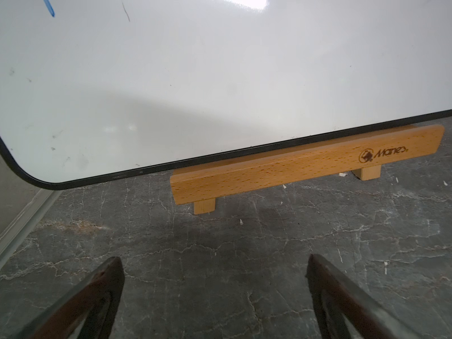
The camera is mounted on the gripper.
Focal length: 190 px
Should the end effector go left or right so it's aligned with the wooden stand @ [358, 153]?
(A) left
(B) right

(B)

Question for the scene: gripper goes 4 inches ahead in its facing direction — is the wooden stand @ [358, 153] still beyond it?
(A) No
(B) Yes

(A)

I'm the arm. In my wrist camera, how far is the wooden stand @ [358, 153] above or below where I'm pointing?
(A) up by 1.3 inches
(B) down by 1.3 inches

(A)

